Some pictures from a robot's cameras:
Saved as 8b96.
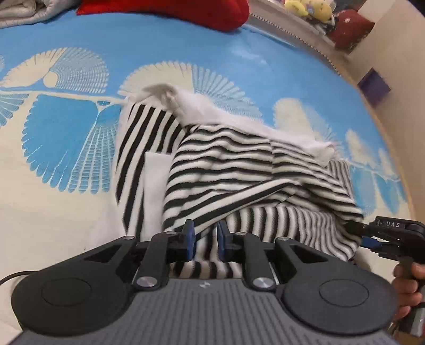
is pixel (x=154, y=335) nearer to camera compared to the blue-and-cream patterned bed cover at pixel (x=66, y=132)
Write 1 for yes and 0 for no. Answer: 1
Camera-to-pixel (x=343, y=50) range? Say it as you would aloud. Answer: eighty-six centimetres
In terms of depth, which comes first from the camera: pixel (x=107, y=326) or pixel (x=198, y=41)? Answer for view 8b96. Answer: pixel (x=107, y=326)
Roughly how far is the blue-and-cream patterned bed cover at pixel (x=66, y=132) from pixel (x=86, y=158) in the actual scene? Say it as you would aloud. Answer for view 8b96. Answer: five centimetres
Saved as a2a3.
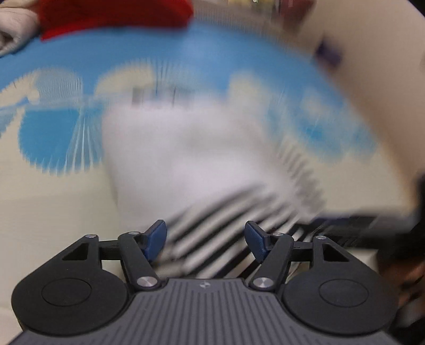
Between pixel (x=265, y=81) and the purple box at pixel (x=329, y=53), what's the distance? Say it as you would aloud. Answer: ninety-two centimetres
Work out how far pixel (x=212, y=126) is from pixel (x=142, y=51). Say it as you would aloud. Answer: forty centimetres
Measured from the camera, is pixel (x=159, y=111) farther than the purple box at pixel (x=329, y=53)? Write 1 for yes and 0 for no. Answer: 0
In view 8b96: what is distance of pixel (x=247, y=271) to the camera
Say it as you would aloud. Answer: seven centimetres
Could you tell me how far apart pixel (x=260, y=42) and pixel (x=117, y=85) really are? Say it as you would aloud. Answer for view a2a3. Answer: eighty-six centimetres
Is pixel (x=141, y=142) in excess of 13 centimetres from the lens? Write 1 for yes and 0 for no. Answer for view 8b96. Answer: 1
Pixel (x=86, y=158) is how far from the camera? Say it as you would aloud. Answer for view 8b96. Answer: twenty centimetres
